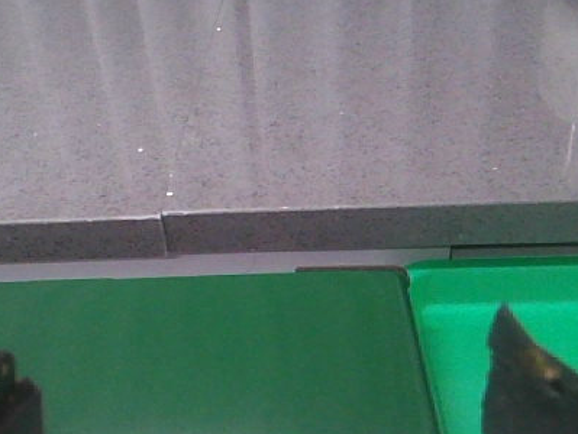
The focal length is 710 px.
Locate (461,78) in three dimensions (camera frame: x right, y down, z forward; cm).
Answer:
(17.4, -14.1, 73.8)

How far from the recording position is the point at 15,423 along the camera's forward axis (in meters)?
0.104

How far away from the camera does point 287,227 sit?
55.6cm

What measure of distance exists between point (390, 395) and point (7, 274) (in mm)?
331

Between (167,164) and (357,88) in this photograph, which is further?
(357,88)

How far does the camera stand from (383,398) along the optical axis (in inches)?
16.69

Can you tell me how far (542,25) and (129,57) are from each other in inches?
19.09

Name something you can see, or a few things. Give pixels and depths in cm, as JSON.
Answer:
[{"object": "grey counter", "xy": [216, 103], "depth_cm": 71.9}]

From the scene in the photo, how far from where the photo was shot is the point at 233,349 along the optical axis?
460mm

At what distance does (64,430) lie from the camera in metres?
0.411

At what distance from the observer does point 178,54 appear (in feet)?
2.772

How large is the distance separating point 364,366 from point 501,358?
342mm

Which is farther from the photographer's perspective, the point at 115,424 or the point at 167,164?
the point at 167,164

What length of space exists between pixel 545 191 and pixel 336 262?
6.49 inches

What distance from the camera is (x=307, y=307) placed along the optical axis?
0.490 metres

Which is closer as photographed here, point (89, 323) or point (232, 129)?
point (89, 323)

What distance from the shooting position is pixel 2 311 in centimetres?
49.5

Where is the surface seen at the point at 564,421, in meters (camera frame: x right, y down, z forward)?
(0.034, 0.025, 0.092)
